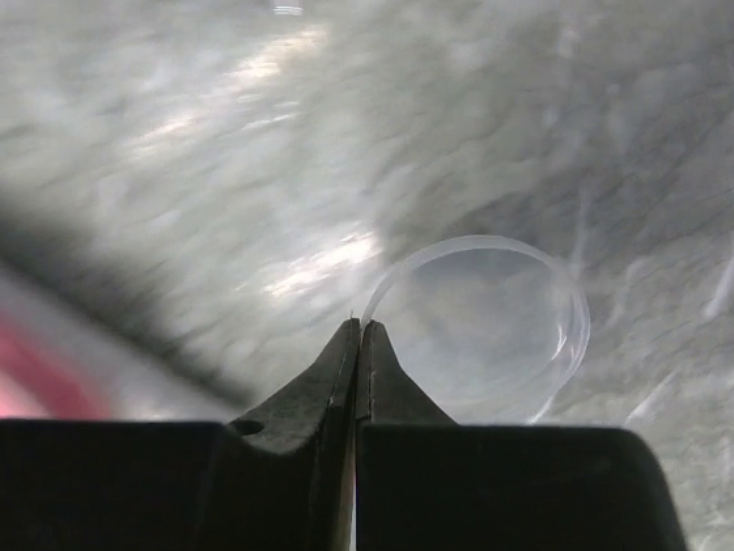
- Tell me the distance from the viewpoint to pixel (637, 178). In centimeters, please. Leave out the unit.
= 14.0
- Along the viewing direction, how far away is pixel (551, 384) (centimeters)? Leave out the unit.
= 17.7
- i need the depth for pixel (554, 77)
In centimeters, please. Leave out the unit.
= 13.3
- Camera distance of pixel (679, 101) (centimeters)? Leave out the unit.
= 13.0
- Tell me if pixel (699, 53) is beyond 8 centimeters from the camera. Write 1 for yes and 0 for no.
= 1
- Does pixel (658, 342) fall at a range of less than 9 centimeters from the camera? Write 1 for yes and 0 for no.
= 0
